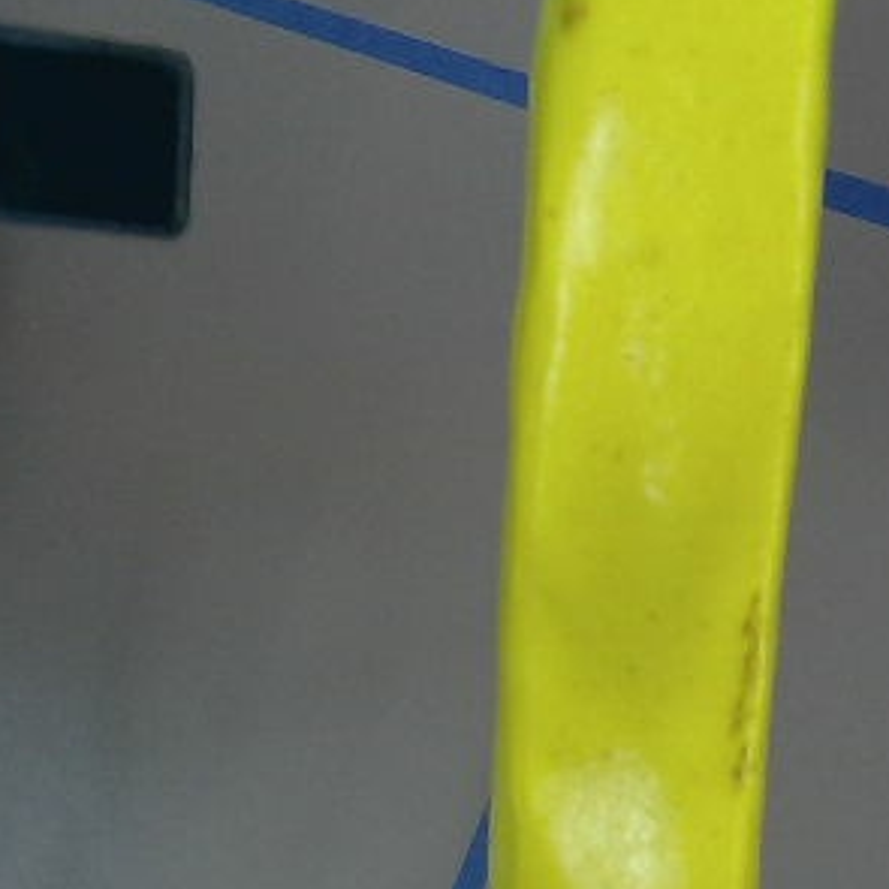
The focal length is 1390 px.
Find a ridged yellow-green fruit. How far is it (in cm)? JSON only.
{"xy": [685, 16], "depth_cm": 14.6}
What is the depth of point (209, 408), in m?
0.494
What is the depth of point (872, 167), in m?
0.378
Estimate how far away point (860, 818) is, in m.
0.383
